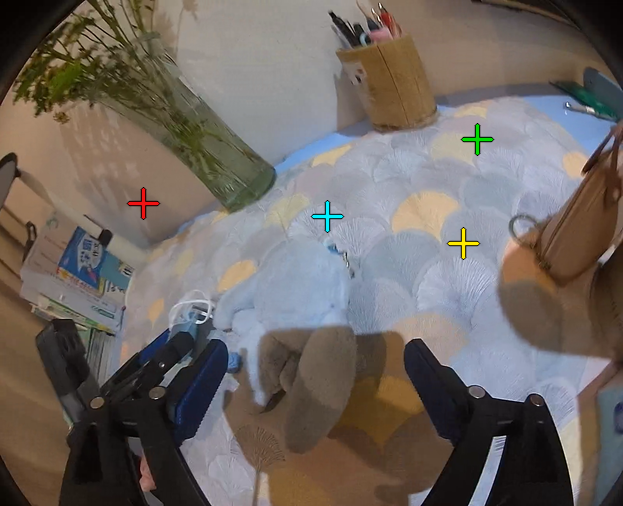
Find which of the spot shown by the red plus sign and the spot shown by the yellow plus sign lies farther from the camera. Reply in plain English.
Of the pair the spot shown by the red plus sign and the spot shown by the yellow plus sign, the one farther out is the spot shown by the red plus sign.
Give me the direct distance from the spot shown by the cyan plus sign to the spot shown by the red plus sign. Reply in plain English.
The actual distance between the spot shown by the cyan plus sign and the spot shown by the red plus sign is close to 40.7cm.
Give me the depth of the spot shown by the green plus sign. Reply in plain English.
The spot shown by the green plus sign appears at a camera distance of 17.0cm.
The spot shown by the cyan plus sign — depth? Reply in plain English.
The picture puts the spot shown by the cyan plus sign at a depth of 22.1cm.
